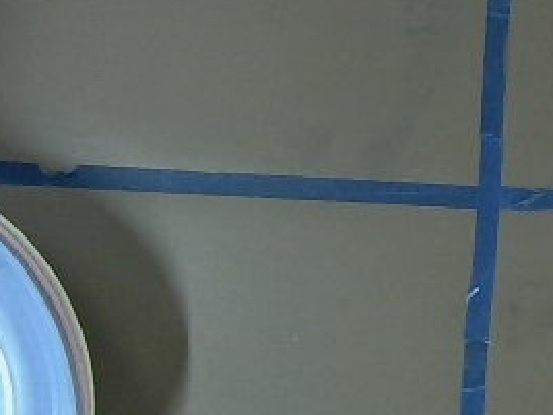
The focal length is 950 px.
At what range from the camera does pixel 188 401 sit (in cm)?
42.8

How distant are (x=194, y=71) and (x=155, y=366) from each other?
12.9cm

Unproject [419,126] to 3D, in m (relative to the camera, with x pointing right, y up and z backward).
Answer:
(0.061, 0.034, -0.401)

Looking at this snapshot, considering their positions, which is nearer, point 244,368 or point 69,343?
point 69,343

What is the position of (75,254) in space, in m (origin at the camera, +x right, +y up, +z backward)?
(-0.085, -0.020, -0.427)

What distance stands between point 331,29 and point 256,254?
101mm

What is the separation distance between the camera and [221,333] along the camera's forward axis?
0.42 m

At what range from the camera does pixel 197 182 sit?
417 mm

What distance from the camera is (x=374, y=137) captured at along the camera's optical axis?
40.5cm

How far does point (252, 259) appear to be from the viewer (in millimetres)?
417

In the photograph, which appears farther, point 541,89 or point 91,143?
point 91,143

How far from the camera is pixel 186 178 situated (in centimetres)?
41.7

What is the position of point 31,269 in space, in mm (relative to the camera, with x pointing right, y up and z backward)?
(-95, -24, -391)

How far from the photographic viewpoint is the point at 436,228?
1.329ft

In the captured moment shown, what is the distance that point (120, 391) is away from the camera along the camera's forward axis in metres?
0.43

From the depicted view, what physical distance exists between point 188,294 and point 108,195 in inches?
2.14

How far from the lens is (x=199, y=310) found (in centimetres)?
42.3

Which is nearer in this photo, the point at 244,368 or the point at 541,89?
the point at 541,89

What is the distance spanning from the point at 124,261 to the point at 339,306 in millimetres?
94

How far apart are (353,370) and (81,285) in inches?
4.85

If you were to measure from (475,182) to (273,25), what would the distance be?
108 mm
